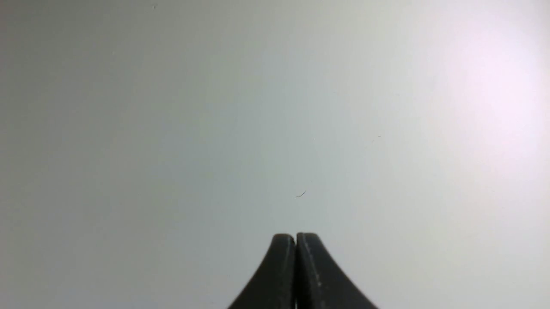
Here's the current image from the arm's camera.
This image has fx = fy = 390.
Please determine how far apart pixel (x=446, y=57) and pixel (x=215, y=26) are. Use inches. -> 8.9 inches
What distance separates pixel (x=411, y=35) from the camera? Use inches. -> 15.3 inches
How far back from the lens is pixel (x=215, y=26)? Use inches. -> 14.5 inches
